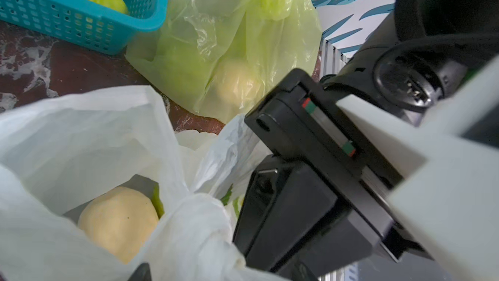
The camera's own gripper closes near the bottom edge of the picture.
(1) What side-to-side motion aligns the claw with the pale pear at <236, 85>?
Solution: right 0.022 metres
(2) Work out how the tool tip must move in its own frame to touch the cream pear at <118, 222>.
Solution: left 0.093 metres; down 0.084 metres; forward 0.104 metres
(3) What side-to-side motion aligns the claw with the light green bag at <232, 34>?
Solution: right 0.015 metres
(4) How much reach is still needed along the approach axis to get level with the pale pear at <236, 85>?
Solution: roughly 0.287 metres
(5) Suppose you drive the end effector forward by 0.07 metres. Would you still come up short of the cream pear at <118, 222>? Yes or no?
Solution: yes
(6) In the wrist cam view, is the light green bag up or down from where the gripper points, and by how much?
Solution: up 0.045 metres
